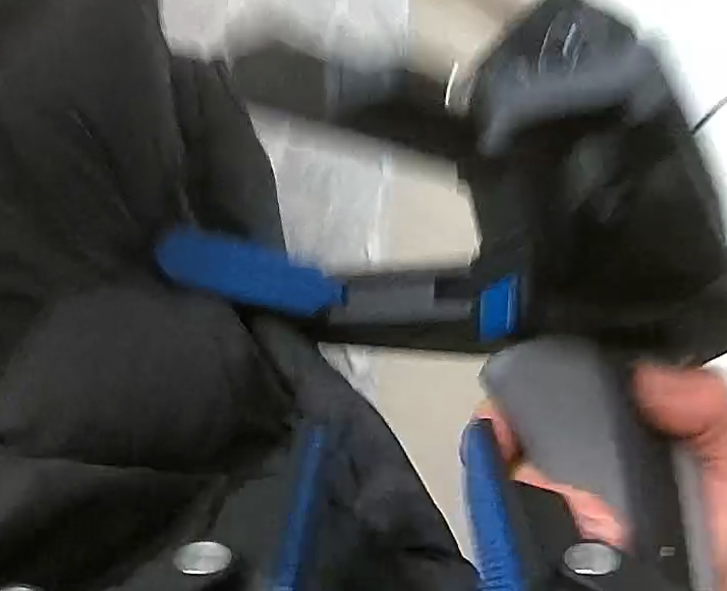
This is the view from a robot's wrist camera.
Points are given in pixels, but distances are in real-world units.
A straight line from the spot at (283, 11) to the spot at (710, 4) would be 4.3 feet long.
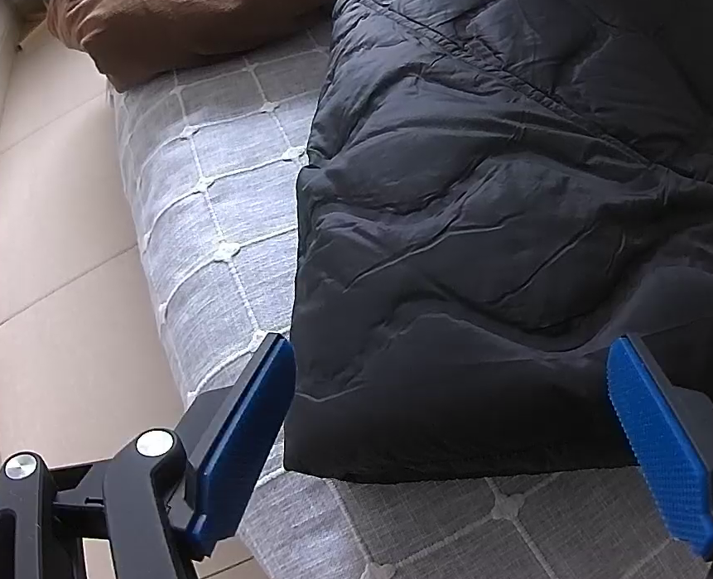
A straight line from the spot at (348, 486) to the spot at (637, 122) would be 0.7 feet long.
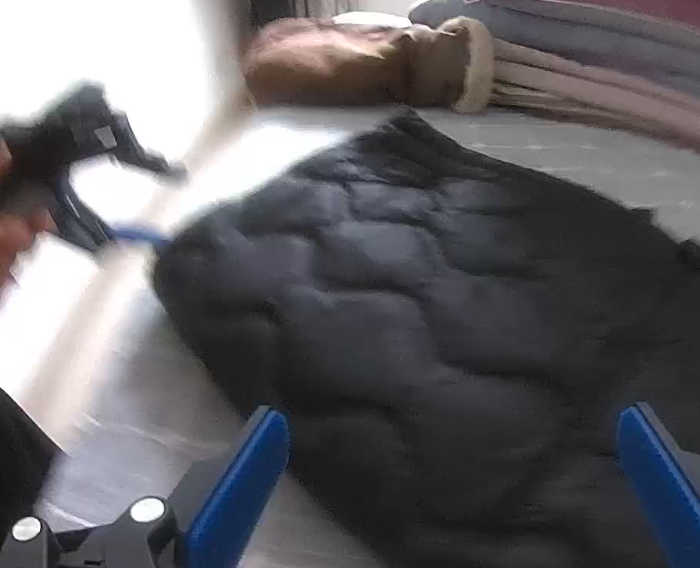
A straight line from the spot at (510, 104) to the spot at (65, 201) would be 2.3 feet long.
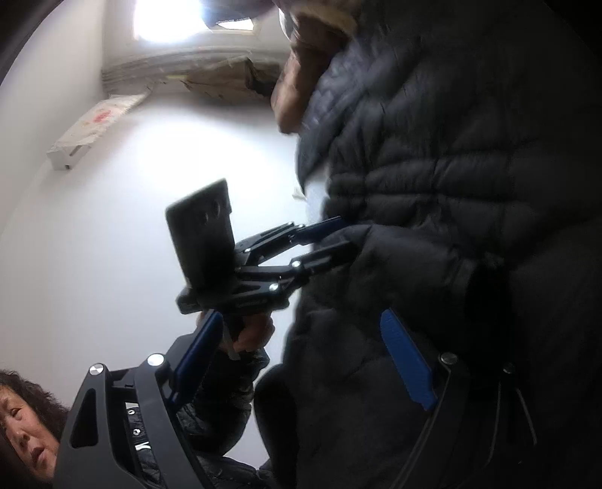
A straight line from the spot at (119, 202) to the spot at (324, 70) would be 4.7 feet long.
